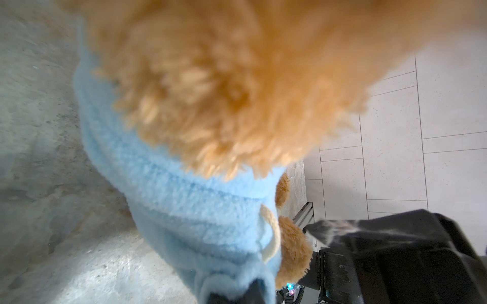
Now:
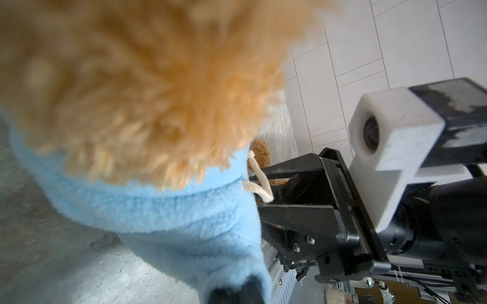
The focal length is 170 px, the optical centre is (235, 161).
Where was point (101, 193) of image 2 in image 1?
moved
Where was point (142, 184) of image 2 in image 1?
moved
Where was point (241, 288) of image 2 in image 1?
moved
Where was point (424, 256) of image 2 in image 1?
moved
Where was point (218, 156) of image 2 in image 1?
moved
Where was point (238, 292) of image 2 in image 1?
moved
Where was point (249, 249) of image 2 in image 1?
moved
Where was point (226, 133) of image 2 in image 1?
moved
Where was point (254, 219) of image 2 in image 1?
moved
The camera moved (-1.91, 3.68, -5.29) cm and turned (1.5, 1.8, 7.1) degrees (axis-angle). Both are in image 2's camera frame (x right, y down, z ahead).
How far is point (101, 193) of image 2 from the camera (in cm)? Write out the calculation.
In image 1: it moved, so can't triangulate
Depth ≈ 5.3 cm
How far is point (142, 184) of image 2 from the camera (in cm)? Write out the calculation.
In image 1: it moved, so can't triangulate
Depth ≈ 5.3 cm
